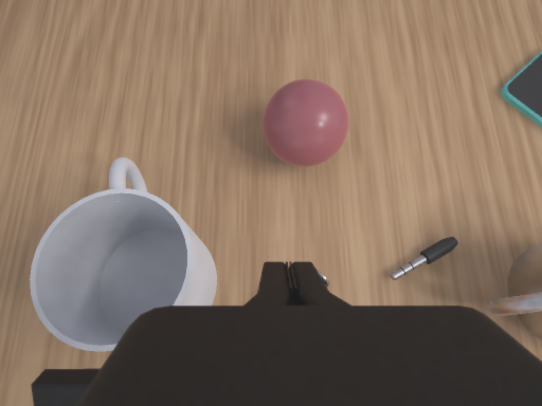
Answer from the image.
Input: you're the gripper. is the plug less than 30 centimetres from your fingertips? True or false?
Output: true
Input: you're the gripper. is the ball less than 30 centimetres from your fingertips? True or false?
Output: true
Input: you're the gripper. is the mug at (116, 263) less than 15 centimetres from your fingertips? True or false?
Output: false
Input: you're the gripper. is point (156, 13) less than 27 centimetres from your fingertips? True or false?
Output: false
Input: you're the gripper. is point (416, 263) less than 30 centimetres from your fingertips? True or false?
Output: true
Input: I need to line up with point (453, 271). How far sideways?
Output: right by 13.6 centimetres
